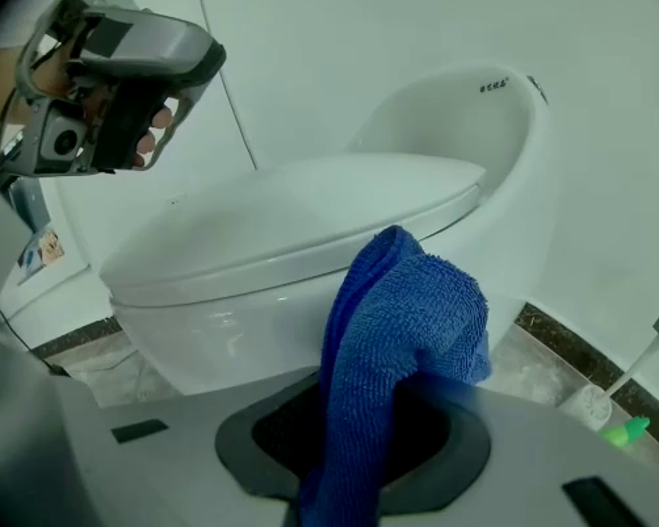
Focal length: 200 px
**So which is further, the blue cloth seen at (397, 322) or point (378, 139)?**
point (378, 139)

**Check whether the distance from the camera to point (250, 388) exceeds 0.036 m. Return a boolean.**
true

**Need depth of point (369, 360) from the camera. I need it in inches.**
2.9 in

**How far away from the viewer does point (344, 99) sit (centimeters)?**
69.9 cm

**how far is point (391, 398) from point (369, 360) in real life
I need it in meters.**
0.020 m

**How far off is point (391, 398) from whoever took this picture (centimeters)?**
7.0 cm

